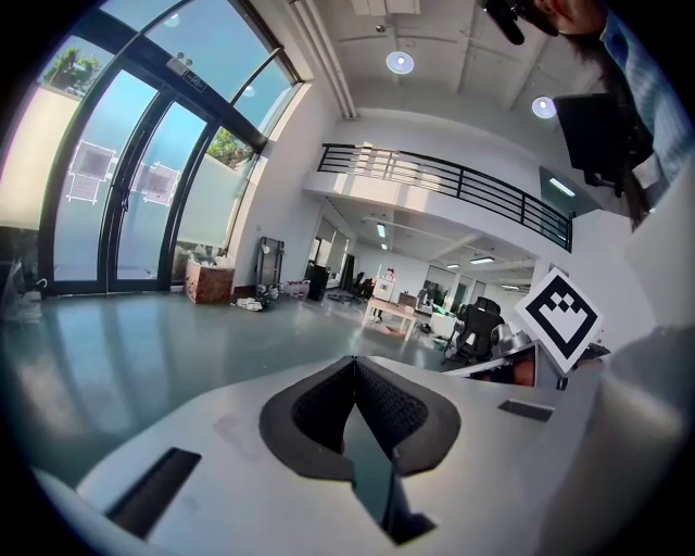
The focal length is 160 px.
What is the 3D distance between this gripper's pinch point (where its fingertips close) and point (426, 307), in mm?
5731

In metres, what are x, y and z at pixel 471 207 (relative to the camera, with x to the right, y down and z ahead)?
(2.189, -1.281, 2.431)

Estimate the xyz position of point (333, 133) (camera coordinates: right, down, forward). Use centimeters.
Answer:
(-41.2, -364.3, 328.6)

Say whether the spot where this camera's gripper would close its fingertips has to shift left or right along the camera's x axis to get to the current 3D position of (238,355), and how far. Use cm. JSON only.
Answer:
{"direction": "left", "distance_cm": 97.7}

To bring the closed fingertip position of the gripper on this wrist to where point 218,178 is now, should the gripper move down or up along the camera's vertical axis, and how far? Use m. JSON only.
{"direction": "up", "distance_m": 1.527}

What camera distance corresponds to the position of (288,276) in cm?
382.8

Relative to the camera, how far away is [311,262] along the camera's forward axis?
17.570 feet

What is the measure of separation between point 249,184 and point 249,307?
6.586 ft

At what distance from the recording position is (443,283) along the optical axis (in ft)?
16.234

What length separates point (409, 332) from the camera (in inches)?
115.20

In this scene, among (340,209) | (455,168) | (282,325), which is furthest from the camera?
(340,209)

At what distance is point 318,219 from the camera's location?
174.25 inches

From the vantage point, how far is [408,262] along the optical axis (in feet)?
16.715

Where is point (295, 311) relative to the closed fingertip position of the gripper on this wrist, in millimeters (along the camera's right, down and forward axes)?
(-969, 519, 2672)

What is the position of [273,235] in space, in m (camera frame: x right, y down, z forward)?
(-1.501, -0.849, 2.959)

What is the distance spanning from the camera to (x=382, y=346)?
2.369 metres

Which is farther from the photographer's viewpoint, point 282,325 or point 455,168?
point 455,168

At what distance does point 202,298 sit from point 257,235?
138.5 centimetres

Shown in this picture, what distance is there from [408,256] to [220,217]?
16.233 ft

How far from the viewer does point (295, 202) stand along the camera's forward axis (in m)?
3.261

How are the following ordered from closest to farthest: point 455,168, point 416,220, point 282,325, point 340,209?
point 282,325 < point 455,168 < point 416,220 < point 340,209

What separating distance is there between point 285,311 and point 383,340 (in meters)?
1.748

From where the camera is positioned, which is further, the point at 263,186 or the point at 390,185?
the point at 390,185

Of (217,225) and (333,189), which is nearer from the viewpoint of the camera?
(217,225)

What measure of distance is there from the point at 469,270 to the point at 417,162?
3.813 m

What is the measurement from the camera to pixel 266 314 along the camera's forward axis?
221.7 cm

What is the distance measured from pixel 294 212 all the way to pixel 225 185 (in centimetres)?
155.6
